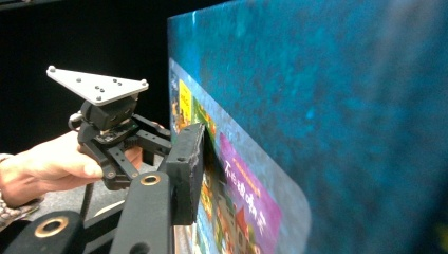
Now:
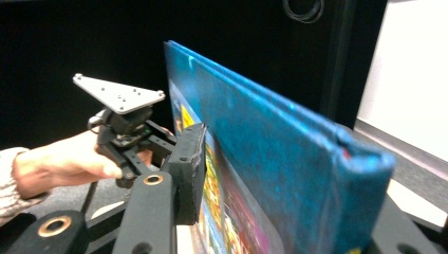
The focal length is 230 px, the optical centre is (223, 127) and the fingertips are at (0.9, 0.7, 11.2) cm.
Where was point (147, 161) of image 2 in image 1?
[138, 159]
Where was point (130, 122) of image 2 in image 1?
[111, 115]
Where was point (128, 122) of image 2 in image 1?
[109, 115]
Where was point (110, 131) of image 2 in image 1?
[92, 128]
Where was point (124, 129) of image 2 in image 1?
[105, 123]
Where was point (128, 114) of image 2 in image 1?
[107, 106]
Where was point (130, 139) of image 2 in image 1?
[114, 134]
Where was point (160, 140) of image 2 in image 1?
[149, 134]
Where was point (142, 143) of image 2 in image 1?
[128, 139]
